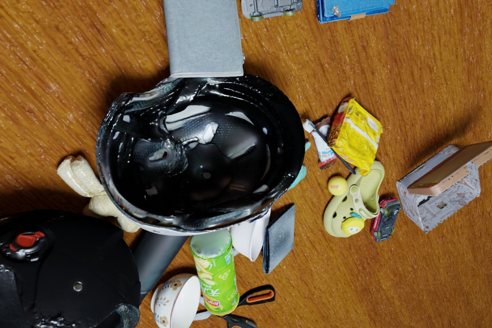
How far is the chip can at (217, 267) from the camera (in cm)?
78.0
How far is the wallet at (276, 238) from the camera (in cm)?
85.0
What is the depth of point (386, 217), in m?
0.958
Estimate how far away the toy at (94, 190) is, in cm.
64.1
